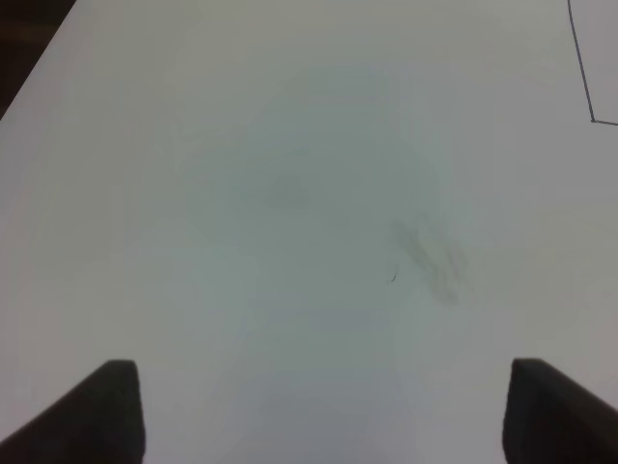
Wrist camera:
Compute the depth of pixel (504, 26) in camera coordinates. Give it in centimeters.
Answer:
roughly 55.6 cm
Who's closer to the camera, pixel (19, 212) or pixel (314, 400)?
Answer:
pixel (314, 400)
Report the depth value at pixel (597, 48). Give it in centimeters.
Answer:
roughly 54.1 cm
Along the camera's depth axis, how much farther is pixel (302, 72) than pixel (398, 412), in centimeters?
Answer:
roughly 16.1 cm
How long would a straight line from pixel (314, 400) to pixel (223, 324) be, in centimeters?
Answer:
roughly 7.6 cm
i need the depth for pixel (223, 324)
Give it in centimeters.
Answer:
roughly 38.0 cm
